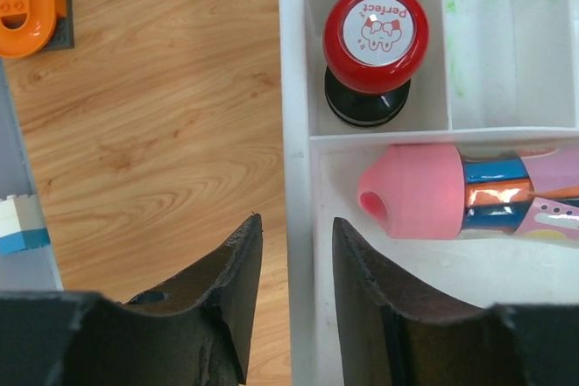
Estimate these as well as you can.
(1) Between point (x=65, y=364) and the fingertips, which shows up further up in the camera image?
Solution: The fingertips.
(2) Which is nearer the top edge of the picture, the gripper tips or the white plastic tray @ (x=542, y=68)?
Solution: The white plastic tray @ (x=542, y=68).
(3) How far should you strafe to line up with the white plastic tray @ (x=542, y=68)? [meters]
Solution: Right 0.110m.
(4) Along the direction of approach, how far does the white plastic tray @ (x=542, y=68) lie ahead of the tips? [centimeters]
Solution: 6.4cm.
